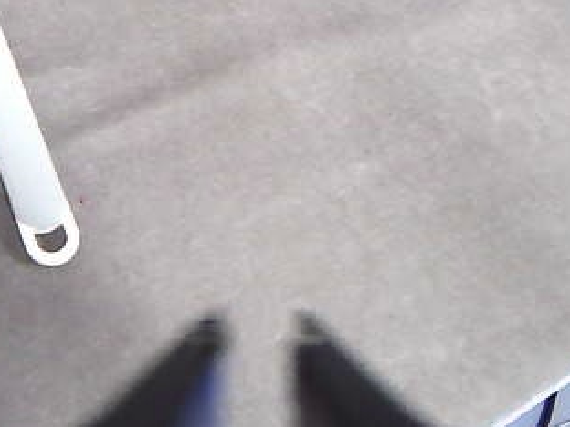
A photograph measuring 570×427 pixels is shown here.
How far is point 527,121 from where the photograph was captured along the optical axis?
39.1cm

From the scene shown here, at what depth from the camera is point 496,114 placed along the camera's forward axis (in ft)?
1.271

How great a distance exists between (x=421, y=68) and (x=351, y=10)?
0.140 feet

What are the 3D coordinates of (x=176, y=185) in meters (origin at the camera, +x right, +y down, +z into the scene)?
(-0.043, -0.011, 0.324)

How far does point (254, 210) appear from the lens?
0.330 metres

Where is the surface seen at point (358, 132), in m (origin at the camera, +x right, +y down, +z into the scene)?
(0.032, -0.035, 0.360)

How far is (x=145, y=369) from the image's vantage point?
0.961 feet

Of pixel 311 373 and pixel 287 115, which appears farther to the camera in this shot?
pixel 287 115

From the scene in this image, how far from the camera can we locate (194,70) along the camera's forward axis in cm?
34.7

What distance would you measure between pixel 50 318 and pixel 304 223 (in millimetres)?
106

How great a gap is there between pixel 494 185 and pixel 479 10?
0.319ft

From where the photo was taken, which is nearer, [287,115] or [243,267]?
[243,267]

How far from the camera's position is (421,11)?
1.308 feet

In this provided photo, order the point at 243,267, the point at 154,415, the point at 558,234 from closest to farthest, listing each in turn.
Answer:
the point at 154,415 → the point at 243,267 → the point at 558,234

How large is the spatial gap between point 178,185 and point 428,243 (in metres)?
0.107

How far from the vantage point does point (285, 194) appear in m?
0.337

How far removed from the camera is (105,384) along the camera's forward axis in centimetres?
28.7

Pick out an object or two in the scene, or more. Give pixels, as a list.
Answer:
- dark cable (545, 420)
